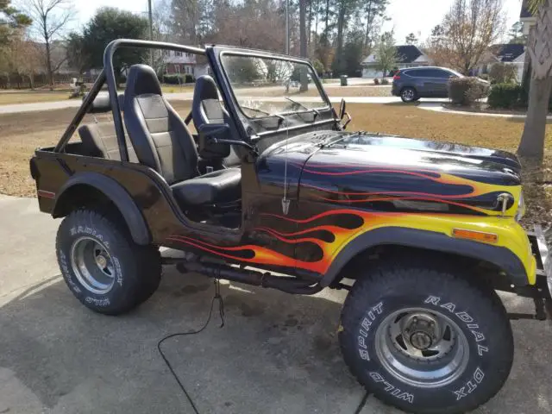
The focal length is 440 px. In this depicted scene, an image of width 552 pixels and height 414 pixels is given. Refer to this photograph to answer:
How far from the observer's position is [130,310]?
10.6ft

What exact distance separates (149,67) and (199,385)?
2.31 metres

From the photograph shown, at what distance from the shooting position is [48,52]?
122 ft

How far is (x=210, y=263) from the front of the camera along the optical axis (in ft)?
9.42

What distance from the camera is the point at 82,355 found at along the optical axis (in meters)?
2.76

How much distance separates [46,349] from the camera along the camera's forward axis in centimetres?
283

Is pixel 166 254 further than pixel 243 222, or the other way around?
pixel 166 254

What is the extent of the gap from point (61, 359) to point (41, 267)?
62.5 inches

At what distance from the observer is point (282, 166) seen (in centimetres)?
243

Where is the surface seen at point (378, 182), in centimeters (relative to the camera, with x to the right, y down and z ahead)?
(51, -12, 221)

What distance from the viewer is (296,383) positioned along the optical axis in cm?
251

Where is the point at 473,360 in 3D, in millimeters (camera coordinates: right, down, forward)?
(949, 738, 2113)

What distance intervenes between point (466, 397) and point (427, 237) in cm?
82

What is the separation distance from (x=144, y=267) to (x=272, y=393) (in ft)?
4.18

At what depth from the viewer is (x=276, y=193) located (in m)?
2.42

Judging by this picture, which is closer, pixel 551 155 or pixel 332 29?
pixel 551 155

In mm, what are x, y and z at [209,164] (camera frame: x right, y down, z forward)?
(-570, -364, 3762)

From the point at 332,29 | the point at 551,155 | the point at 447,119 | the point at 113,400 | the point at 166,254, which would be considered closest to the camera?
the point at 113,400

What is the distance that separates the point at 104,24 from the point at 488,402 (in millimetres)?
40121

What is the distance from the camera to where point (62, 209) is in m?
3.31

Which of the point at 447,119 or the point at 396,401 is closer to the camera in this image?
the point at 396,401

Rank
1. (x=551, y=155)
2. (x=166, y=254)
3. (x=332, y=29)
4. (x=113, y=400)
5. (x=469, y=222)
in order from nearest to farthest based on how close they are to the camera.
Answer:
(x=469, y=222) < (x=113, y=400) < (x=166, y=254) < (x=551, y=155) < (x=332, y=29)

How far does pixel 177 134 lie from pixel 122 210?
3.09 feet
